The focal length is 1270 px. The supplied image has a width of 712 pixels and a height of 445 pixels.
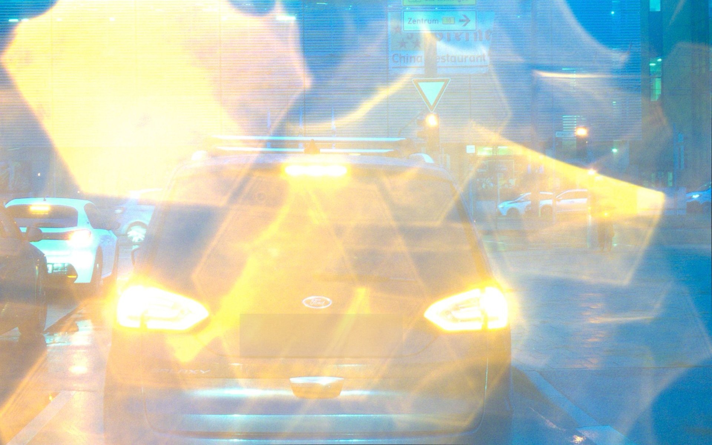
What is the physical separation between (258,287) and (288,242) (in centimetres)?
22

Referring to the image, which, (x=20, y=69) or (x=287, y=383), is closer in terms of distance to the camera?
(x=287, y=383)

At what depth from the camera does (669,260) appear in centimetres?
2390

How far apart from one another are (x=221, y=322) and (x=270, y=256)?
33 centimetres

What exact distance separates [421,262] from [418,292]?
12 cm

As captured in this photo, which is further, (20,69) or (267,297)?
(20,69)

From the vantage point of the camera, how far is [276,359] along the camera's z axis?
5.03 meters

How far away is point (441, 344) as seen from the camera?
514 centimetres

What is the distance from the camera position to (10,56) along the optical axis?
2622 centimetres

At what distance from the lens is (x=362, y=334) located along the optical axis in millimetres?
5144

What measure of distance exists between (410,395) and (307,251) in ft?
2.31

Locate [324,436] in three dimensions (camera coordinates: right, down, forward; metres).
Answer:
(-0.12, 0.86, 5.05)

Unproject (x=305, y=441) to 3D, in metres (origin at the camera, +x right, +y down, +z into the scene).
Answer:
(-0.19, 0.88, 5.03)

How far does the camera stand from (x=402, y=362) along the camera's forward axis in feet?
16.6

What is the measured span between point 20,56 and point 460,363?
897 inches

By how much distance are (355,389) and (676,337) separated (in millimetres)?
7989

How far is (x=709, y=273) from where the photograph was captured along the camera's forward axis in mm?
20016

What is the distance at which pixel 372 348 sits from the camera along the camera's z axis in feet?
16.7

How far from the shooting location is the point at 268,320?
508cm

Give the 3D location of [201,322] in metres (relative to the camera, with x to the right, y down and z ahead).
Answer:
(-0.62, 0.42, 5.15)
